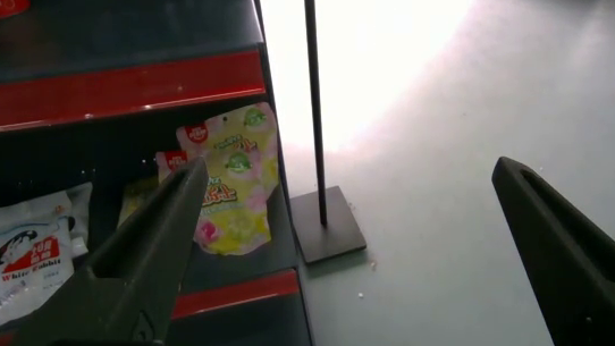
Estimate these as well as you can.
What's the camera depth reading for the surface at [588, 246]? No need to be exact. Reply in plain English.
Roughly 9 centimetres from the viewpoint.
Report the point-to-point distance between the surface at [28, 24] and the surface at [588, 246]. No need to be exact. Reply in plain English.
Approximately 54 centimetres.
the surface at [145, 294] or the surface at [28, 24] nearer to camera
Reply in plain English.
The surface at [145, 294] is the nearer one.
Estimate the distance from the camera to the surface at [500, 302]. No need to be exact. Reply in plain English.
It's roughly 114 centimetres from the lens.
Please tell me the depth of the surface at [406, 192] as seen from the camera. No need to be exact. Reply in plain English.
144 centimetres from the camera.
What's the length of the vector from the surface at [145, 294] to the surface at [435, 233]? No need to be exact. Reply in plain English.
Roughly 134 centimetres.
